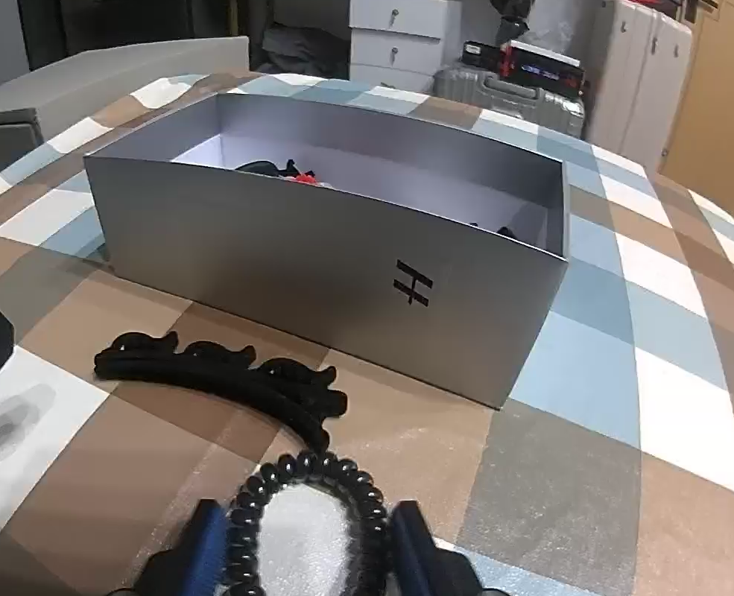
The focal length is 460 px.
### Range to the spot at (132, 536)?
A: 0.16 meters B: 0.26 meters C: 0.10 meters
C

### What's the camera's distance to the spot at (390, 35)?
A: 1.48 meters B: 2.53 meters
A

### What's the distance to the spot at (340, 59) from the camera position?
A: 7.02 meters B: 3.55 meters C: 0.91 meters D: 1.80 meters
D

